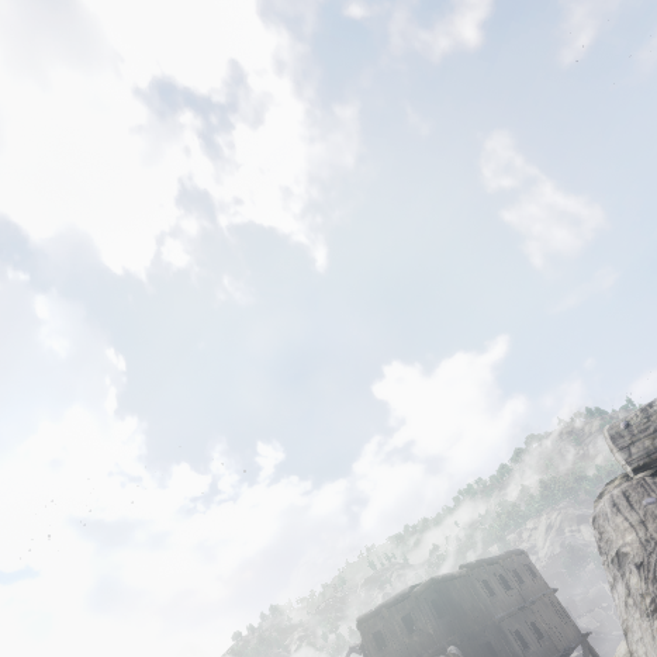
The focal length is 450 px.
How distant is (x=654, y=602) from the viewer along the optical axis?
52.8 inches

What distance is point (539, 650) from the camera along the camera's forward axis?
23277mm

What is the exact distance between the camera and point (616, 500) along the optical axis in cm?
185

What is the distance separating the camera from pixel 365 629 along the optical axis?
2491cm

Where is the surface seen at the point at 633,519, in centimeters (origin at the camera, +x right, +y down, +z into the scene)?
(113, 73, 169)

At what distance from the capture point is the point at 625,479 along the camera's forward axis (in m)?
2.20

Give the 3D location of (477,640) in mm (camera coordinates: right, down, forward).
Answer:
(7847, 16725, 22896)

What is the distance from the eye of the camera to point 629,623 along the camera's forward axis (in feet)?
4.56

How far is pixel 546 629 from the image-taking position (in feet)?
82.7

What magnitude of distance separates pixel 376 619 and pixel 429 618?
11.5ft

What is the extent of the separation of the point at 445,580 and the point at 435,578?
629 mm

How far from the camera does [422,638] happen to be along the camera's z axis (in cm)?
2262

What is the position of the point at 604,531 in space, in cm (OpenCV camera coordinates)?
(109, 82, 180)

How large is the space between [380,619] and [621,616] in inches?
1098

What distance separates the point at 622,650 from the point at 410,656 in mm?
16393

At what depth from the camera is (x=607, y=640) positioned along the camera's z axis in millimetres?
55526

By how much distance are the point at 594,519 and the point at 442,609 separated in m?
27.3

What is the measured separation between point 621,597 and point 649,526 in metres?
0.27
